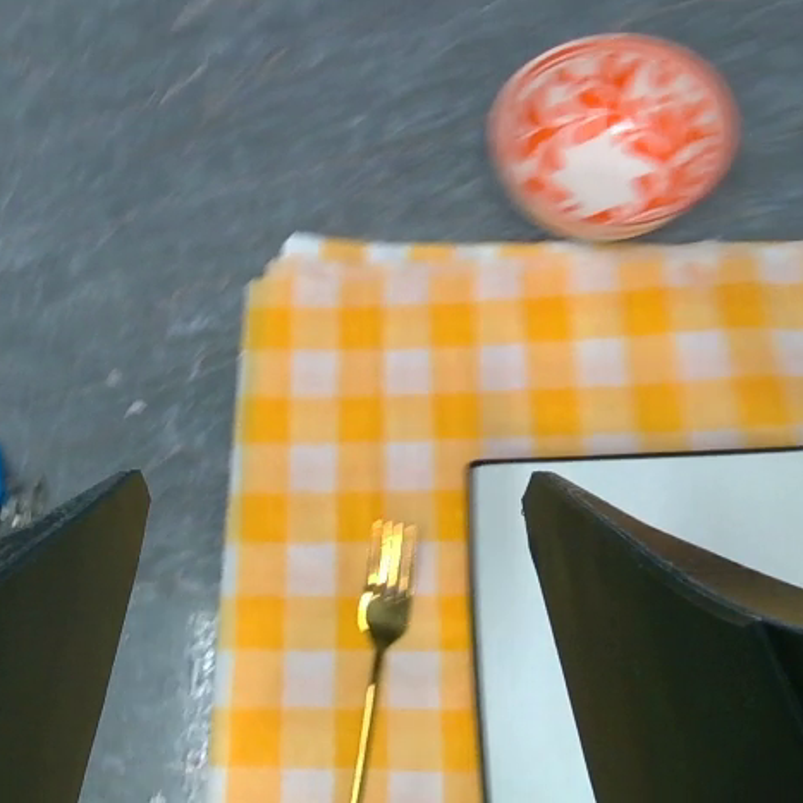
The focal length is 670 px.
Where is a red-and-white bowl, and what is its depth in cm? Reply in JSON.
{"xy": [616, 133], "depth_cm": 37.0}
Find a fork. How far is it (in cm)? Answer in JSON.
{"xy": [384, 606], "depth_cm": 33.0}
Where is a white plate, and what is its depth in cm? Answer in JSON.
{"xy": [776, 514], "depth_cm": 30.4}
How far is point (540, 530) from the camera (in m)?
0.14
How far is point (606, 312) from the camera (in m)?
0.36
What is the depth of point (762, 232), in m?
0.36
